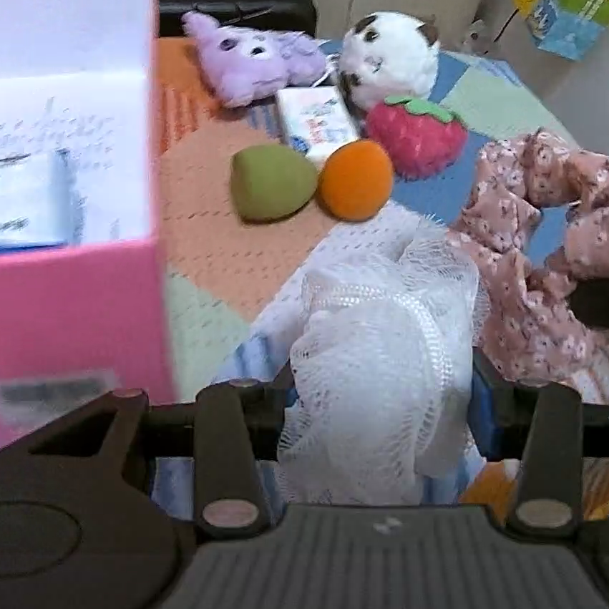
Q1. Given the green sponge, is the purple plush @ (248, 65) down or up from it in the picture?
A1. up

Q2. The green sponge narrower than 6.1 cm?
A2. yes

